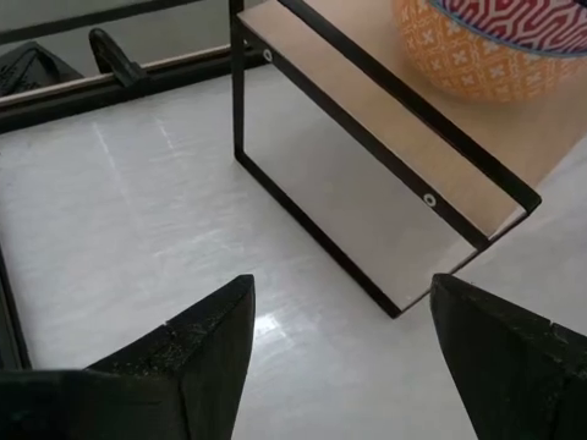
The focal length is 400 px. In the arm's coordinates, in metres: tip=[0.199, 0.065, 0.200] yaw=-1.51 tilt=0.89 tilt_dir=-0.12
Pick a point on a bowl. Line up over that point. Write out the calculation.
Bowl: at (484, 71)
Spot straight below the gripper: (261, 390)
Offset right in the picture ≈ 0.093 m
Offset up in the picture ≈ 0.141 m
Picture right, in the arm's axes = (cos(yaw), sin(yaw)) = (cos(-1.51), sin(-1.51)) = (0.061, -0.998)
Picture up, in the arm's axes = (-sin(yaw), cos(yaw)) = (0.998, 0.061)
Move = offset right * picture right + offset up * picture up = 0.093 * (0.061, -0.998) + 0.141 * (0.998, 0.061) = (0.146, -0.084) m
Target = tip + move = (0.199, 0.065) + (0.146, -0.084) = (0.345, -0.019) m
Distance to move = sqrt(0.146^2 + (-0.084)^2) = 0.168 m
Lined up to begin with (within 0.02 m)? 0.168 >= 0.02, so no
